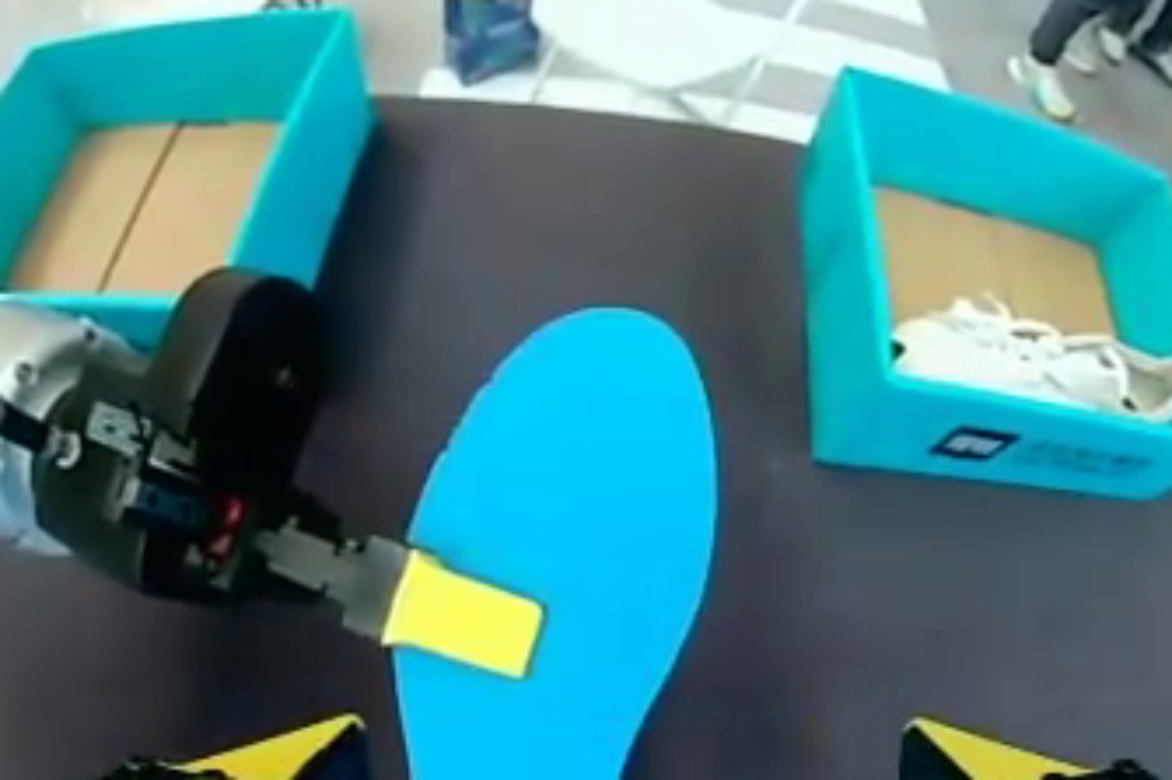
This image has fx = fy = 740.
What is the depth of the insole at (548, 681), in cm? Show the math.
Actual size: about 7.5 cm
Endpoints: (394, 645), (649, 706)
Apparent size = sqrt((649 - 394)^2 + (706 - 645)^2) = 262 px
Depth = focal length * actual size / apparent size = 740 * 7.5 / 262 = 21.2 cm
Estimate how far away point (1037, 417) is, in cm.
44.7
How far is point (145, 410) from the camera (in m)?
0.189
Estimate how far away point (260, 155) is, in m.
0.581
